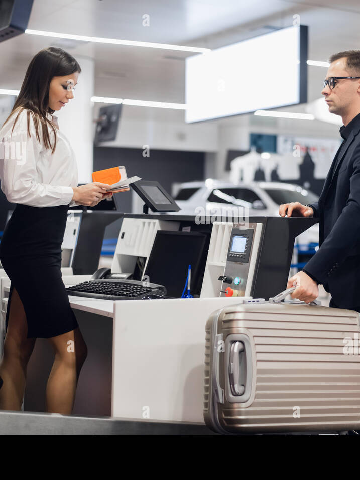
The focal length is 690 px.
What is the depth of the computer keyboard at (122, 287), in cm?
265.4
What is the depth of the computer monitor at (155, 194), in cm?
321.9
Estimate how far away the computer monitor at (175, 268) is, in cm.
287.9
